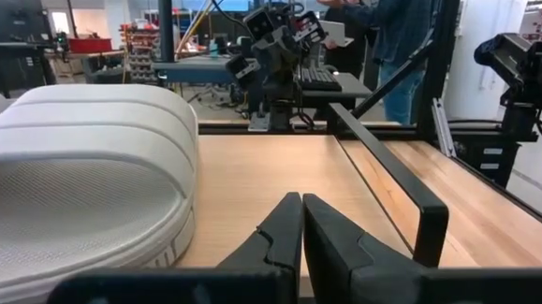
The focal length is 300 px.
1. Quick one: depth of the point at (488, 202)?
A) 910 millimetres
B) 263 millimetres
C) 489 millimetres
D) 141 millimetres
C
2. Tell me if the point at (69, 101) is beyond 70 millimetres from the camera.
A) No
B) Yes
B
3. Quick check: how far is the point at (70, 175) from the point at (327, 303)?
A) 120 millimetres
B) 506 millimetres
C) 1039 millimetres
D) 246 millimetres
A
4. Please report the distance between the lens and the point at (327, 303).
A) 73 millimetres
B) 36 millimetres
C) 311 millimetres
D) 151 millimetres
A
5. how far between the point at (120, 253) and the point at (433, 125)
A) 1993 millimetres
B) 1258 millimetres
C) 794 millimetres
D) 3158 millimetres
C
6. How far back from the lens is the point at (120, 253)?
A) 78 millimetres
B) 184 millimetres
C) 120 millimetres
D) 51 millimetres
C
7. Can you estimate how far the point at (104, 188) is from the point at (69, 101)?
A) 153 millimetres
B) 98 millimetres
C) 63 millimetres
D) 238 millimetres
C
